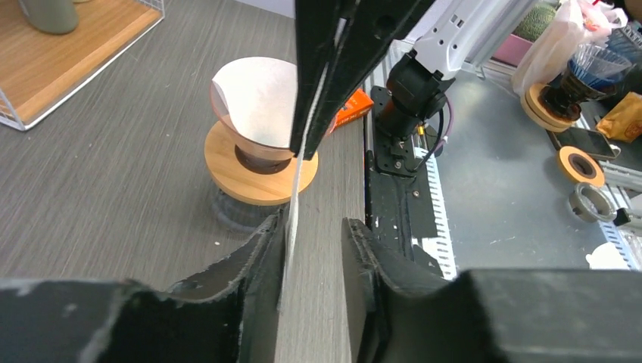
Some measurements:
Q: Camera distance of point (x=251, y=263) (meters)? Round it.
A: 0.09
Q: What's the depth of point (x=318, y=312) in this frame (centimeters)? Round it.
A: 38
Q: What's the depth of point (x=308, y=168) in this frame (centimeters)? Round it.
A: 35
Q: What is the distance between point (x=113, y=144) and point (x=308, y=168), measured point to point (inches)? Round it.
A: 10
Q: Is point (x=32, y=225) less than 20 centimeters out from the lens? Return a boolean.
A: false
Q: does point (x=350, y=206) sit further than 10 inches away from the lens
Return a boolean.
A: true
